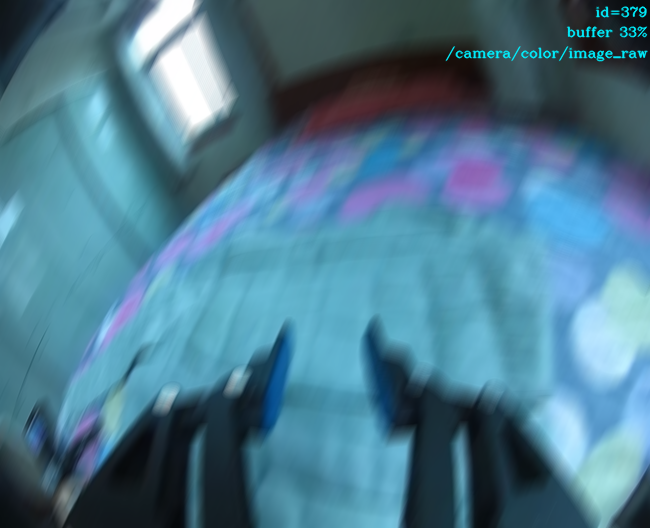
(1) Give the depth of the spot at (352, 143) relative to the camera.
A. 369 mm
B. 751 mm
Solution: B
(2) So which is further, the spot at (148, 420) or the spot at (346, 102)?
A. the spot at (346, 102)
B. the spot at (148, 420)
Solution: A
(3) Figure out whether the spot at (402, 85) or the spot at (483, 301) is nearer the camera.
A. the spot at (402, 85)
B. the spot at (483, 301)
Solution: B
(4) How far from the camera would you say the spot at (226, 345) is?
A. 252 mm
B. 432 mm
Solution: A
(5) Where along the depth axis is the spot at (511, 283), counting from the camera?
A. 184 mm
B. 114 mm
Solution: A
